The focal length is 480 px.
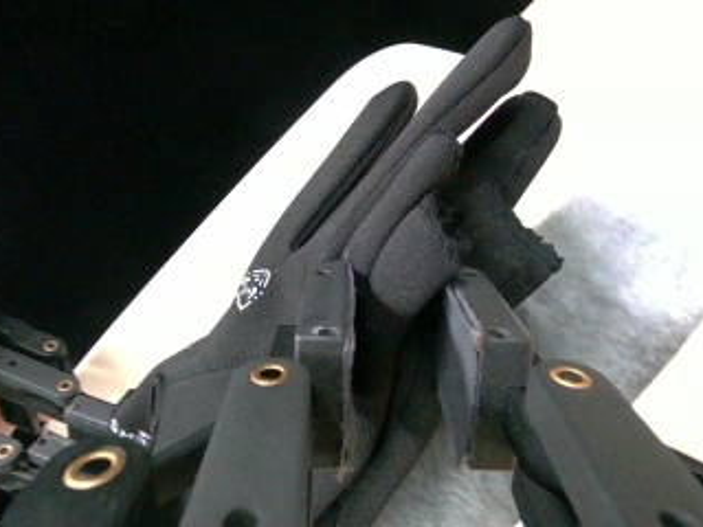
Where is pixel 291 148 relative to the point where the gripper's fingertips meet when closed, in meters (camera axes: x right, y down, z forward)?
(-0.039, -0.070, 0.140)

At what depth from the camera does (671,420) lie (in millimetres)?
174

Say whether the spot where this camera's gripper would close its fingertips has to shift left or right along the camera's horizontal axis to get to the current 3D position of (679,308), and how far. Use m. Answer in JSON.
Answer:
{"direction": "right", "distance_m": 0.068}

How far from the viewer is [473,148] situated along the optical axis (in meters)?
0.118

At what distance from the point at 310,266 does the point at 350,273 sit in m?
0.021

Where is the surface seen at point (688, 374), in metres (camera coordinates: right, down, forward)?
(0.126, 0.042, 0.179)

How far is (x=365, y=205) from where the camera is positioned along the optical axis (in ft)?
0.366

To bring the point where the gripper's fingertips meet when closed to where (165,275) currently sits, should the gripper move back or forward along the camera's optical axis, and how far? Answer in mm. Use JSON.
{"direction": "forward", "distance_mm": 147}

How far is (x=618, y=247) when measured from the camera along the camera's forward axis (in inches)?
4.99

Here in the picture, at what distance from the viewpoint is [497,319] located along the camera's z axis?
0.255ft

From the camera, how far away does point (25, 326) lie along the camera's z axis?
20.8 centimetres

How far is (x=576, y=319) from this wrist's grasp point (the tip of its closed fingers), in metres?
0.047

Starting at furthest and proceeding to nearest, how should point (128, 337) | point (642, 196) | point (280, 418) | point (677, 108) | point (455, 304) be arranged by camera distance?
1. point (128, 337)
2. point (677, 108)
3. point (642, 196)
4. point (455, 304)
5. point (280, 418)

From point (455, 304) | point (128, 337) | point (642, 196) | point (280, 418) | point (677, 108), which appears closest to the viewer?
point (280, 418)

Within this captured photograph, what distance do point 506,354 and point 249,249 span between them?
8.49 inches

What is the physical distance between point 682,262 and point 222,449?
0.111 metres

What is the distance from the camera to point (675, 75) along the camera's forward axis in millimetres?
245

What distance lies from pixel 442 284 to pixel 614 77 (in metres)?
0.242

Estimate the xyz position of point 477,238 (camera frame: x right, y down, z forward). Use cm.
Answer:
(2.8, -0.5, 10.5)

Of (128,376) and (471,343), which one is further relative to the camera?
(128,376)

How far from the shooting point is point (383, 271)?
0.097 m

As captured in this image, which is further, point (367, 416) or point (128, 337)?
point (128, 337)

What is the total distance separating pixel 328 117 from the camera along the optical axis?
251 mm

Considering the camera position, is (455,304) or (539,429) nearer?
(539,429)

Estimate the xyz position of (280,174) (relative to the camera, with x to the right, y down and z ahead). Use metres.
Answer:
(-0.038, -0.048, 0.257)

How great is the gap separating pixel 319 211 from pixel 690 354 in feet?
0.514

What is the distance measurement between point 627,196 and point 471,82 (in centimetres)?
6.3
